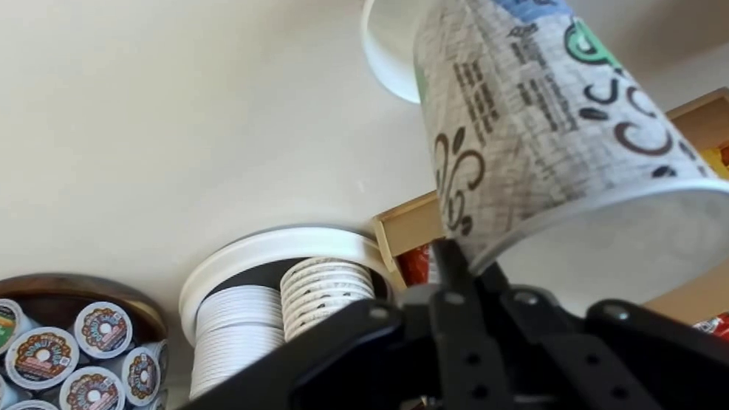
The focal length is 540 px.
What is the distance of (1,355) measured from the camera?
0.430 meters

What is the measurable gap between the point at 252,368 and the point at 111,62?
311 millimetres

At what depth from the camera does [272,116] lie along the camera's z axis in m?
0.405

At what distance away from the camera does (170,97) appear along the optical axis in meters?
0.376

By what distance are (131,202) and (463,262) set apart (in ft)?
1.196

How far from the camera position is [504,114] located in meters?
0.158

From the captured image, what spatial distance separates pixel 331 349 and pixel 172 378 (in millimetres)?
636

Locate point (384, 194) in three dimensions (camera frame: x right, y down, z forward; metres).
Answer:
(0.018, -0.009, 0.492)

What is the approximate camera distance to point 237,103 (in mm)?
391

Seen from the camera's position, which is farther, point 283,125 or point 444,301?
point 283,125

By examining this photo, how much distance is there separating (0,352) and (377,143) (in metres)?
0.349

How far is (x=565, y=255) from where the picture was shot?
18.9 centimetres

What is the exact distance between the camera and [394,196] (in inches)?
19.60

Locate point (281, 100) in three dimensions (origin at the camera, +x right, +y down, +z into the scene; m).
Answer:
(-0.061, -0.077, 0.396)

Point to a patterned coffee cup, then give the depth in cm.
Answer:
[531,109], 15.4 cm

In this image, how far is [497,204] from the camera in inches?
5.79

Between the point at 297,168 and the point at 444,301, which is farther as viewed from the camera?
the point at 297,168

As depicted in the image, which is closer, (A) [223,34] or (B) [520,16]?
(B) [520,16]
